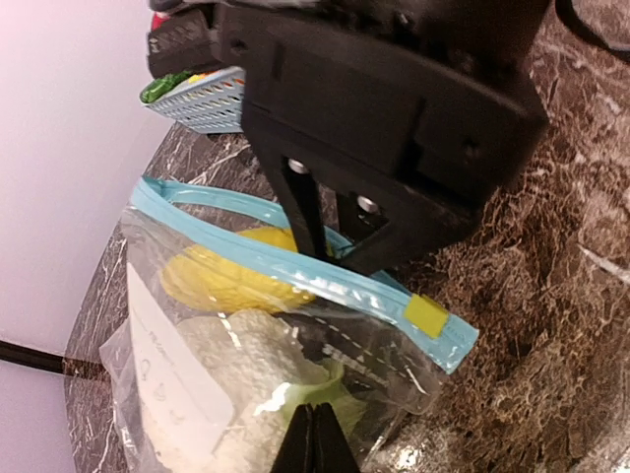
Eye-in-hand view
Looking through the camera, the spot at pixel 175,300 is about 6 inches away.
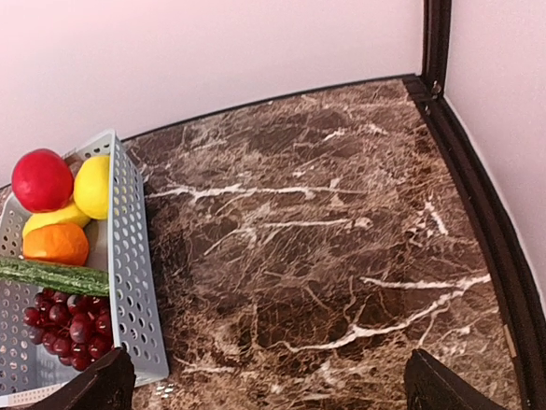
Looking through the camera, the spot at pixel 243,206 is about 13 inches away.
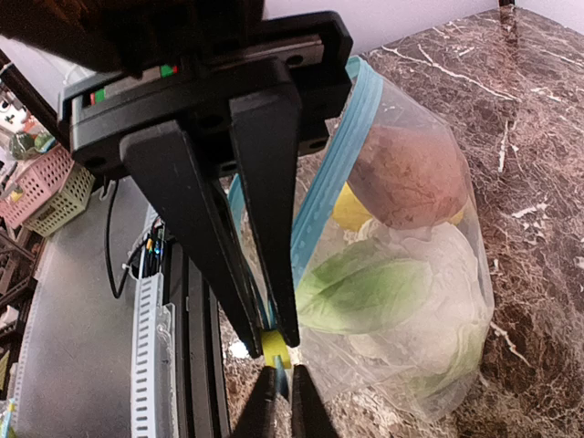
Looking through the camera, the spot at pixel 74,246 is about 21 inches away.
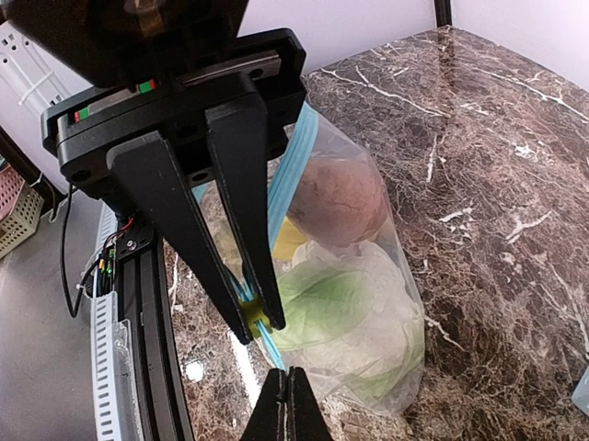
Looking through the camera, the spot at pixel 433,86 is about 17 inches away.
